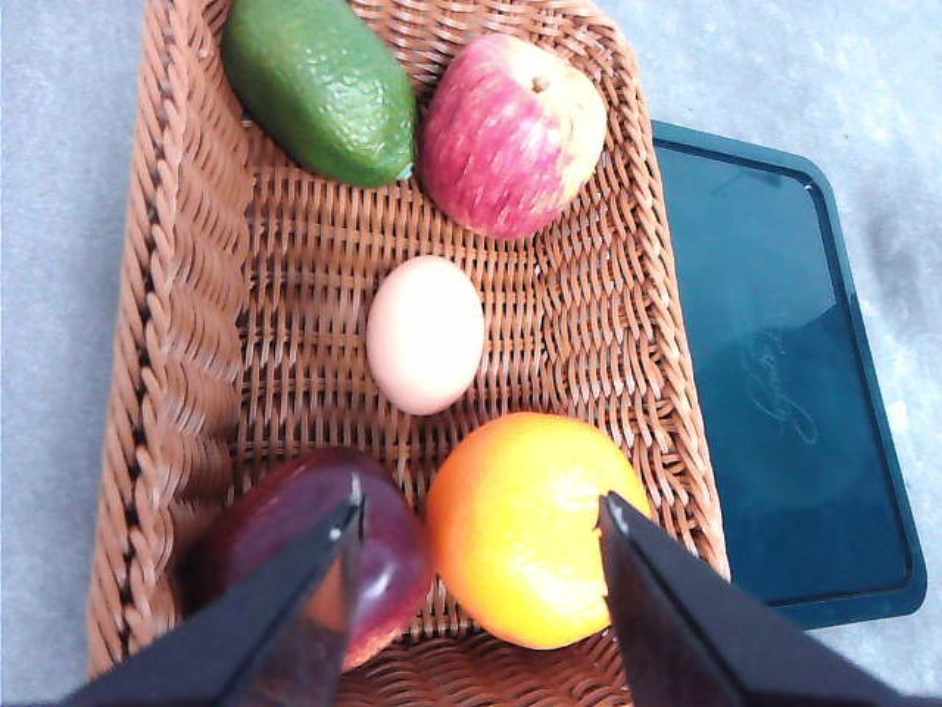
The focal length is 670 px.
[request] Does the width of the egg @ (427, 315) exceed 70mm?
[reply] No.
